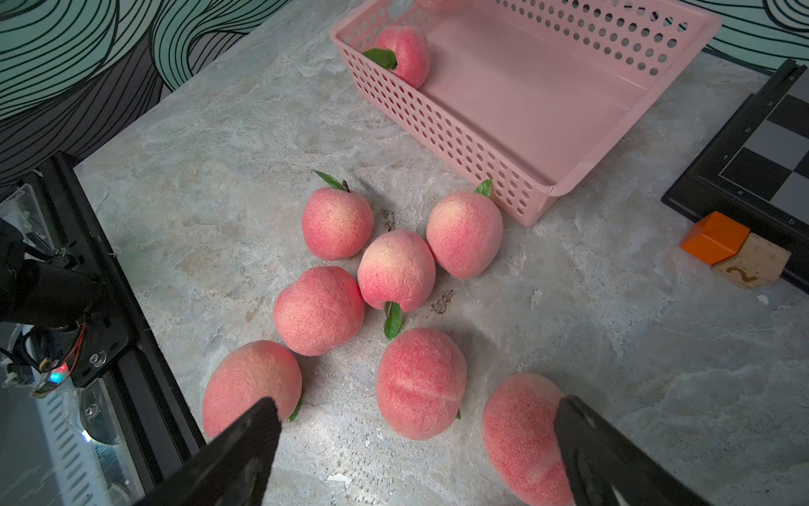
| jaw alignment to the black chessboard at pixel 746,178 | Right by 301 mm, up by 29 mm |
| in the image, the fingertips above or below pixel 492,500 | Above |
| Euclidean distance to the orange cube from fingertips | 317 mm |
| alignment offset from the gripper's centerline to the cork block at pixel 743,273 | Right by 289 mm, down by 39 mm |
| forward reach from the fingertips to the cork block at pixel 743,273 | 153 mm |
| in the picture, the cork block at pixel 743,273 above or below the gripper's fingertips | Above |
